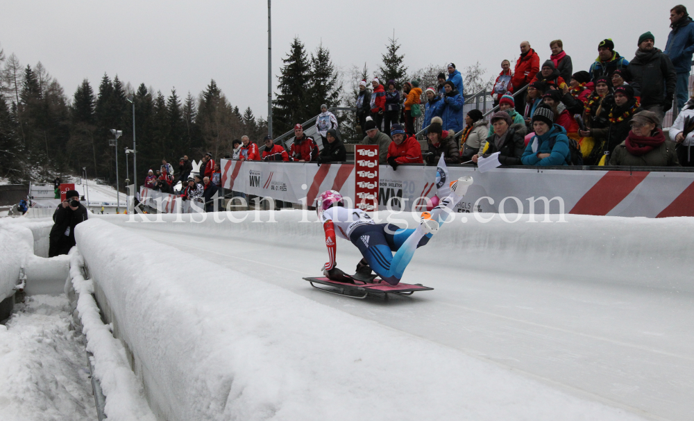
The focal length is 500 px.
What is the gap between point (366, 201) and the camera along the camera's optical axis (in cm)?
732

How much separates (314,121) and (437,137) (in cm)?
926

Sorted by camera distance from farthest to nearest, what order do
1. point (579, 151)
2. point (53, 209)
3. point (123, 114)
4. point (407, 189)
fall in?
point (123, 114)
point (53, 209)
point (407, 189)
point (579, 151)

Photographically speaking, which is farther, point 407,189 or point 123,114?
point 123,114

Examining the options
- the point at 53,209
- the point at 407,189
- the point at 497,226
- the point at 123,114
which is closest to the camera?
the point at 497,226

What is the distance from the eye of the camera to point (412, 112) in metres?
10.6

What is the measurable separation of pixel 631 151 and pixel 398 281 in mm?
3066

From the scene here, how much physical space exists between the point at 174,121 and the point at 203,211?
48.0 m

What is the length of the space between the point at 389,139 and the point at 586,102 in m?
3.05

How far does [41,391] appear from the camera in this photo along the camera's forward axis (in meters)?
2.40

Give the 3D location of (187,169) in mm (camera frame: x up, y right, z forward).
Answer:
(1454, -5608, 17500)

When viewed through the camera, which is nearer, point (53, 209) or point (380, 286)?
point (380, 286)

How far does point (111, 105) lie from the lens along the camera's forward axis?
68188 millimetres

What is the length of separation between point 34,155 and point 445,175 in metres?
57.0

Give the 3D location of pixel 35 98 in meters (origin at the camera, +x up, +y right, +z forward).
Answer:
(14.43, -40.15, 63.97)

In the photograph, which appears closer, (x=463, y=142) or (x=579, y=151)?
(x=579, y=151)

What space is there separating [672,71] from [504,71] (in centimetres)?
326

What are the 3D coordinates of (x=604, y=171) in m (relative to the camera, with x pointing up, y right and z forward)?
(0.39, 2.55, 4.91)

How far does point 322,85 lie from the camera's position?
24.3 metres

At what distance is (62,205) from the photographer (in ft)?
26.4

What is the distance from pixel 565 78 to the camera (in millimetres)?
7703

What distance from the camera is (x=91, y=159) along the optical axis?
66.7 m

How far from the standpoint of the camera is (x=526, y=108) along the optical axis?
25.0 feet
